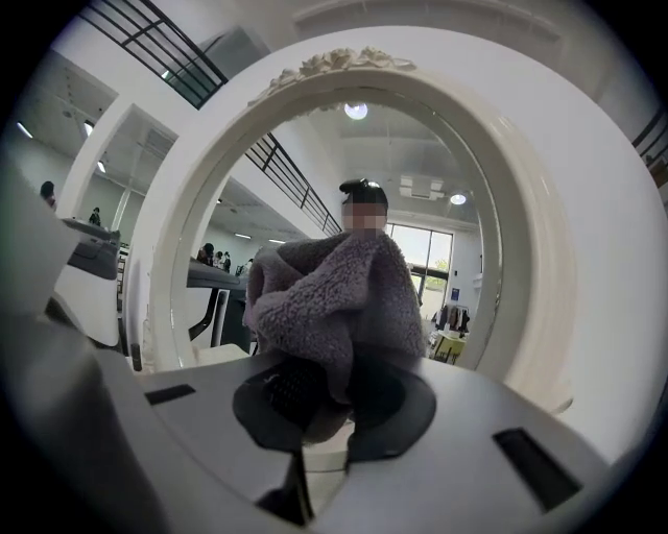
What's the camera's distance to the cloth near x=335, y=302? ~0.074 m
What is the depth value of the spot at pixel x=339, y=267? ~0.081 m
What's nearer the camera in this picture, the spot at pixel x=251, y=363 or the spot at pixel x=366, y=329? The spot at pixel x=251, y=363
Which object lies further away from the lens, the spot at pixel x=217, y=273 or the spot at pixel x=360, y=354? The spot at pixel x=217, y=273
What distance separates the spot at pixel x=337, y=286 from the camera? ~0.076 m
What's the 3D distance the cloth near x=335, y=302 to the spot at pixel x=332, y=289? ~0.007 m
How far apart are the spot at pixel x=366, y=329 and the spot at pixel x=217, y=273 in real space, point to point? ~0.982 m
